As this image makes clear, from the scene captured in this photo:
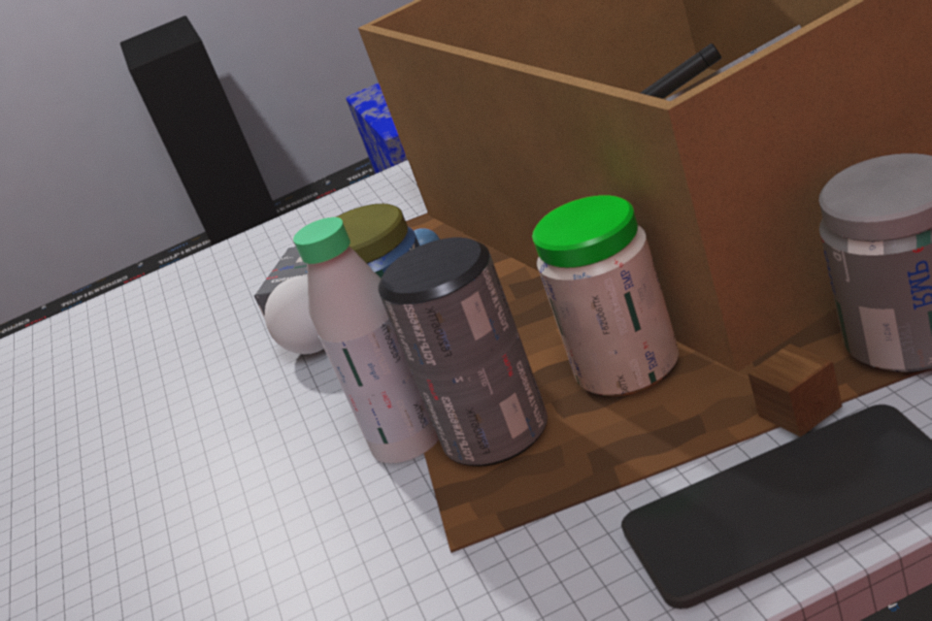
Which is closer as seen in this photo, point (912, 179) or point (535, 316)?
point (912, 179)

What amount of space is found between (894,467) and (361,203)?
2.079 ft

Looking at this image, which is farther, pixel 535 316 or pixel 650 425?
pixel 535 316

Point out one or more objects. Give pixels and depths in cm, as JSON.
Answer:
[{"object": "block", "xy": [795, 389], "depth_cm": 66.3}, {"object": "jar", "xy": [605, 295], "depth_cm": 72.0}]

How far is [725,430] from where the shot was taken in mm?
702

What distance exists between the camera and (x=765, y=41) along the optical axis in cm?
105.6

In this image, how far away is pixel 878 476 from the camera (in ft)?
2.04

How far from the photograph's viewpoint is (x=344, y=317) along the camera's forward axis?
72.7 cm

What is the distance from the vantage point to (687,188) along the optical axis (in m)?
0.69

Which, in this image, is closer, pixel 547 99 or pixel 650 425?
pixel 650 425

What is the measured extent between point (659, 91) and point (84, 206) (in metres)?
2.90

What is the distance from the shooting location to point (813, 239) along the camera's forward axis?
0.74m

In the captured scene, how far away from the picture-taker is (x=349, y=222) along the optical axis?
0.85 meters

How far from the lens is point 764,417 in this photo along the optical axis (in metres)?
0.70

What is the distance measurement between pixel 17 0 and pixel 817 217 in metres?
2.98

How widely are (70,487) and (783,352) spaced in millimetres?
497

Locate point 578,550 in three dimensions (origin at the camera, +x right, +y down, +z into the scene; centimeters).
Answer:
(5.8, 12.4, 66.0)

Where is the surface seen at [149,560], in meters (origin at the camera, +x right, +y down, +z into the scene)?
(-0.193, 0.152, 0.778)
